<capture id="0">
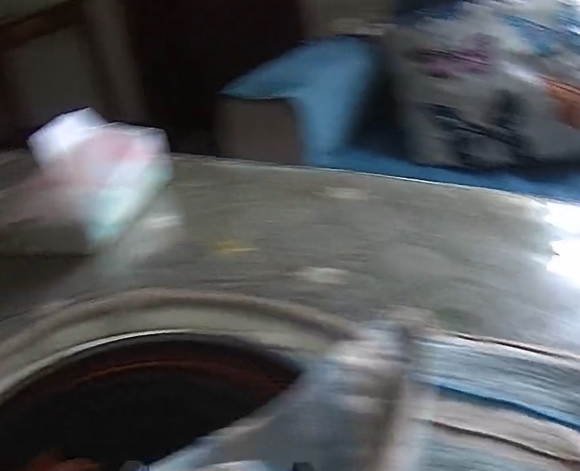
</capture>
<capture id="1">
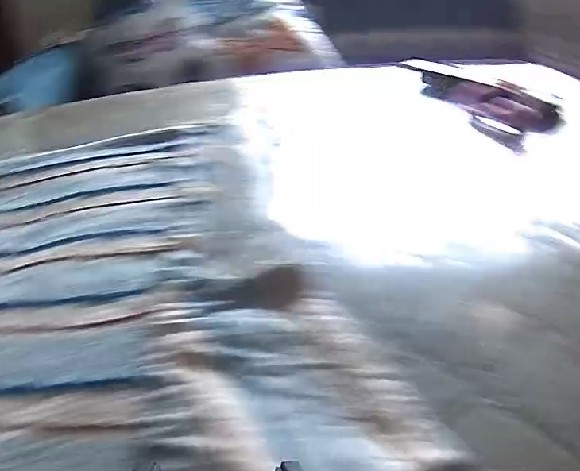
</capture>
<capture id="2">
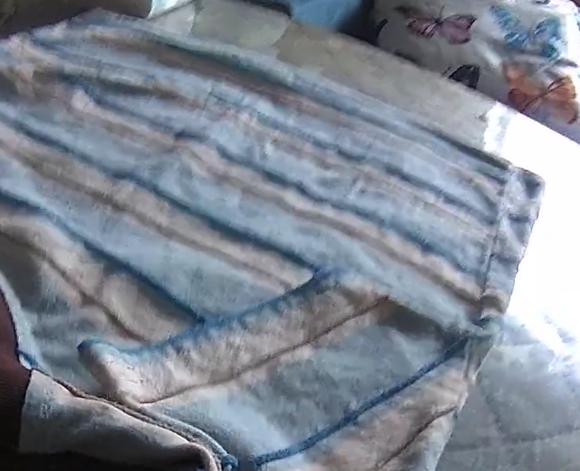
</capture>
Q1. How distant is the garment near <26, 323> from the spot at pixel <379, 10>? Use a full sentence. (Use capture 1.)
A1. Measured in 3D, the distance from the spot at pixel <379, 10> to the garment near <26, 323> is 178.6cm.

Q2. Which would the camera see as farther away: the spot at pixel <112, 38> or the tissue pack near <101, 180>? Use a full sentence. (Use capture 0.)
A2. Comparing the tissue pack near <101, 180> and the spot at pixel <112, 38>, the more distant object is the spot at pixel <112, 38>.

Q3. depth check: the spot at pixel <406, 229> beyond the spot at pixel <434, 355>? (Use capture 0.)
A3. Yes

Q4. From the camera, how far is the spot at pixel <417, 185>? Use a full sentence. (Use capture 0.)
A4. The spot at pixel <417, 185> lies at roughly 47.3cm from the camera.

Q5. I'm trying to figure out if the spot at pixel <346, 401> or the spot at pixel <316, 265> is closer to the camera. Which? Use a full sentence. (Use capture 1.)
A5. Comparing the spot at pixel <346, 401> and the spot at pixel <316, 265>, the smaller distance from the camera belongs to the spot at pixel <346, 401>.

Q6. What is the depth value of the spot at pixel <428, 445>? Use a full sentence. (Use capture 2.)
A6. The spot at pixel <428, 445> has a depth from the camera of 20.1cm.

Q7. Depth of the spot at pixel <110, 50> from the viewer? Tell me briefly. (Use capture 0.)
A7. The depth of the spot at pixel <110, 50> is 241.7cm.

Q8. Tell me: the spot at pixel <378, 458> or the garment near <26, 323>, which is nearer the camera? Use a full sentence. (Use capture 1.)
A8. Of the spot at pixel <378, 458> and the garment near <26, 323>, nearest the camera position is the spot at pixel <378, 458>.

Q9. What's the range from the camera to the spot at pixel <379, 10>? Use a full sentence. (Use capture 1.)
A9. The spot at pixel <379, 10> has a depth from the camera of 182.6cm.

